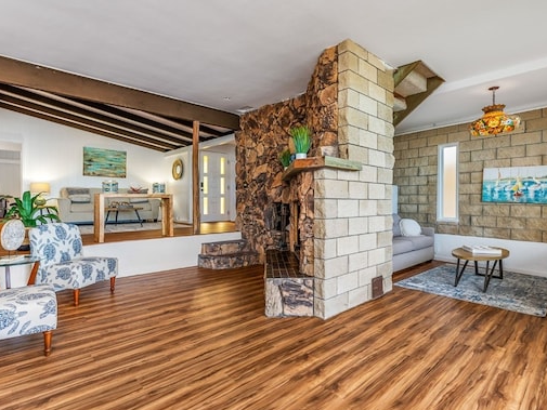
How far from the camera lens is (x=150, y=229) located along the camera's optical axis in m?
6.35

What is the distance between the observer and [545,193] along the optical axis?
13.6ft

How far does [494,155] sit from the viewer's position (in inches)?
183

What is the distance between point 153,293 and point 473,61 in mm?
4648

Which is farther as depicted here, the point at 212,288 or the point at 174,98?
the point at 174,98

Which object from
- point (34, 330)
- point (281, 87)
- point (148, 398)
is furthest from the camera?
point (281, 87)

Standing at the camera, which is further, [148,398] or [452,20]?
[452,20]

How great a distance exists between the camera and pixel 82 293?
3700mm

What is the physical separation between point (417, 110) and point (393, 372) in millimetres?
4153

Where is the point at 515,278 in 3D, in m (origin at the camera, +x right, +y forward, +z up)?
(3.51, 4.03, -1.07)

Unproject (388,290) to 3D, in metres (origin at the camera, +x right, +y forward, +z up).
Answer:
(1.41, 3.50, -1.04)

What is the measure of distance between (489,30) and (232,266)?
14.6ft

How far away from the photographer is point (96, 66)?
12.2 feet

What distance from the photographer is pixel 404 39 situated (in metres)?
2.81

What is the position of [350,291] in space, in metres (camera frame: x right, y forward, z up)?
(0.81, 3.01, -0.90)

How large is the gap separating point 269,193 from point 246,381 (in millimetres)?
3419

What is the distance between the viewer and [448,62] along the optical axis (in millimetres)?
3204

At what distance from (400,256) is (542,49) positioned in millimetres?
3004

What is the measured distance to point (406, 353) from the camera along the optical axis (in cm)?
215

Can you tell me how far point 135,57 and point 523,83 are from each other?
188 inches

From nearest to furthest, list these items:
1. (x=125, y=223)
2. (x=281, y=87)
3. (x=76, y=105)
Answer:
(x=281, y=87)
(x=76, y=105)
(x=125, y=223)

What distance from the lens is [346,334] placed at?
2462 millimetres

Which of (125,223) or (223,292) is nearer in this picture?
(223,292)
